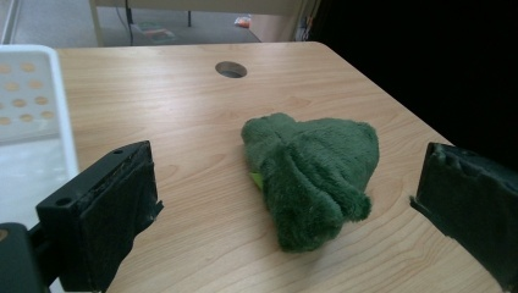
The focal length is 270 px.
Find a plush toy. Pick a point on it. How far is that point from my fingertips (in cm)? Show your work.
Where the fingertips would meet: pixel (281, 164), depth ≈ 11.4 cm
Plush toy: pixel (312, 175), depth ≈ 19.0 cm
Ahead = object depth − fingertip depth = 19.0 − 11.4 = 7.6 cm
Right of the fingertips ≈ 2.8 cm
Down from the fingertips ≈ 1.3 cm
Total distance = √(ahead² + right² + down²) = √(7.6² + 2.8² + 1.3²) = 8.2 cm
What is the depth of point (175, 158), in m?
0.263
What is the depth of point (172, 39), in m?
1.784
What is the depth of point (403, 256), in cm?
23.8
